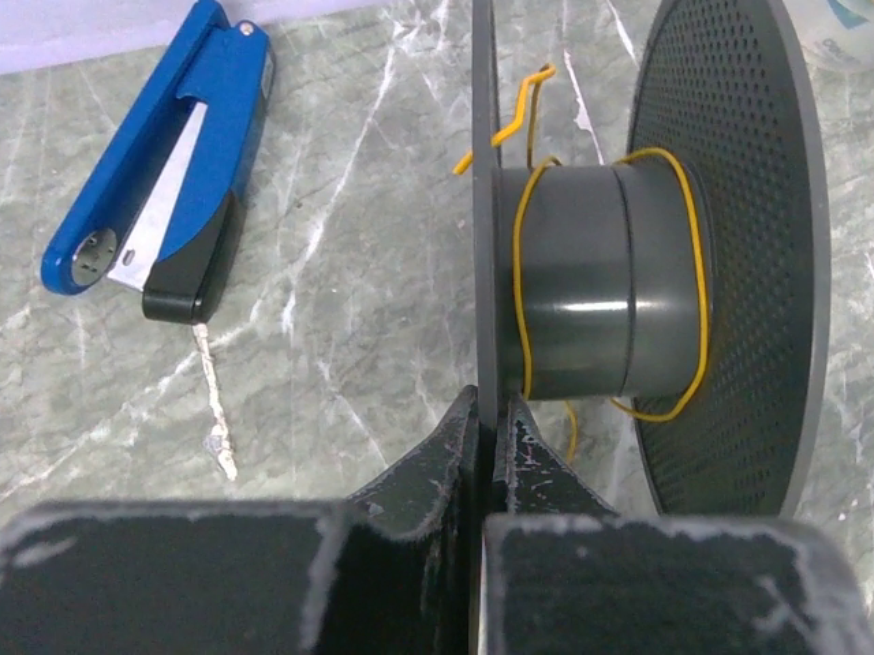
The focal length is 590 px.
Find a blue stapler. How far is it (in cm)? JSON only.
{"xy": [150, 228], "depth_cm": 26.5}
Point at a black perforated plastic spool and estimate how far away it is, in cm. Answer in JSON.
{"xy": [725, 109], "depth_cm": 16.3}
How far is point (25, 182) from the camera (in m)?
0.283
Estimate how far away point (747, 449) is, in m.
0.147
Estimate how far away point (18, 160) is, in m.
0.284
